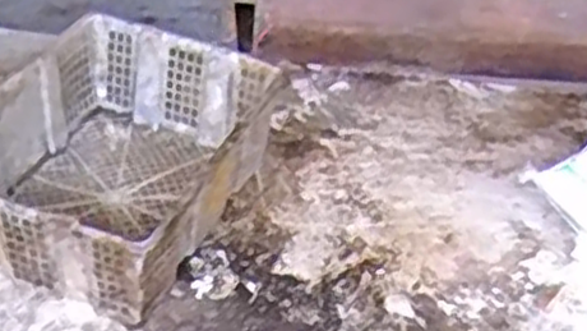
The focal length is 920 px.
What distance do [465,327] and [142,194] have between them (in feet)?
1.72

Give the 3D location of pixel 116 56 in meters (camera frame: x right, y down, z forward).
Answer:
(-0.285, -0.175, 1.531)

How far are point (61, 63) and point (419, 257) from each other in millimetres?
634

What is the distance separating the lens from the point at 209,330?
3.983ft

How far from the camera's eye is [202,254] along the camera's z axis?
133.7 centimetres

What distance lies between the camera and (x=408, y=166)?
156.7 cm

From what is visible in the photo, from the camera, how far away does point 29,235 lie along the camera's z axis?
1.16m

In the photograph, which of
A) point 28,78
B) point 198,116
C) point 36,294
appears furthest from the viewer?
point 198,116

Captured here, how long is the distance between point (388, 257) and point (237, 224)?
232 mm

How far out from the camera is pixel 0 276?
125.8cm

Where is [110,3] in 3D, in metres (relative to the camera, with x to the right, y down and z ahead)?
(-0.342, -0.303, 1.784)

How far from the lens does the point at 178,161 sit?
1.50 meters

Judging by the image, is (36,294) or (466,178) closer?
(36,294)

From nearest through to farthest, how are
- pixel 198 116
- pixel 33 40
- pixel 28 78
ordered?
1. pixel 28 78
2. pixel 198 116
3. pixel 33 40

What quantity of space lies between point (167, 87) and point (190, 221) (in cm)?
33.7

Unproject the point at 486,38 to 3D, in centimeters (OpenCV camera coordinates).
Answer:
(38.5, -25.2, 182.8)

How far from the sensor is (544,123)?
5.567 feet

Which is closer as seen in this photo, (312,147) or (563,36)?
(312,147)

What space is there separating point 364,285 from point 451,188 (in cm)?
30.5

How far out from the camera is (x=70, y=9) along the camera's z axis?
177.5 cm

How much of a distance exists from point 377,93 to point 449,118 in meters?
0.14

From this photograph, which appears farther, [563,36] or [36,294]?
[563,36]

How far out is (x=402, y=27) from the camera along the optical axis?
5.954 ft
